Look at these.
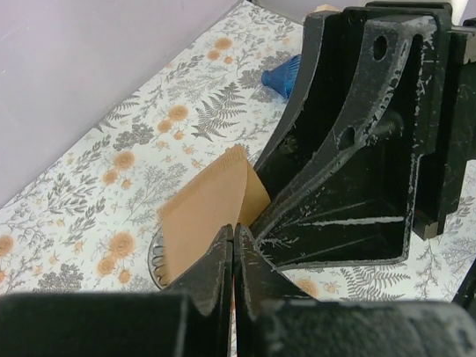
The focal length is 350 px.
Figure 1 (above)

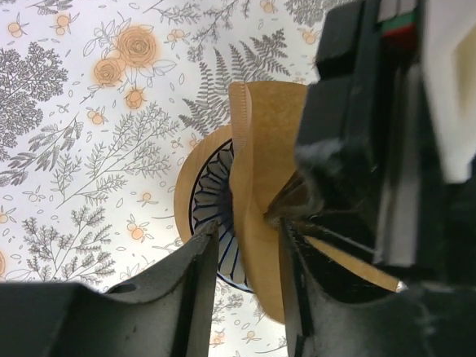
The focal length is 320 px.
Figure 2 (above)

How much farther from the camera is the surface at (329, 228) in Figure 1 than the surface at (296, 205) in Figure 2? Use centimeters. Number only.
2.9

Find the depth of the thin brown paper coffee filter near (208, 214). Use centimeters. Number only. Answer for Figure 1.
16.8

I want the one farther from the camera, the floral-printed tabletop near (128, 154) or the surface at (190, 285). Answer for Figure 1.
floral-printed tabletop near (128, 154)

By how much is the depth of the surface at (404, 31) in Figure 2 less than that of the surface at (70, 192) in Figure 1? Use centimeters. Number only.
58.1

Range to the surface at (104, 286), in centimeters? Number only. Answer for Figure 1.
55.7

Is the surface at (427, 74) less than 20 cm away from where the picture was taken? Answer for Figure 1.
Yes

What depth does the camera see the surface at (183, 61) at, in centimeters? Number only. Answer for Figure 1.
78.9

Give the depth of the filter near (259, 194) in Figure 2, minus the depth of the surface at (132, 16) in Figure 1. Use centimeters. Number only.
-50.1

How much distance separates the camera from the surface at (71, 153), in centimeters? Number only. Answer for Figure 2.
34.7

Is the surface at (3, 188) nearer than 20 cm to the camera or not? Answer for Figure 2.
No

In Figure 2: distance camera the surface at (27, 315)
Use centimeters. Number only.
3.2

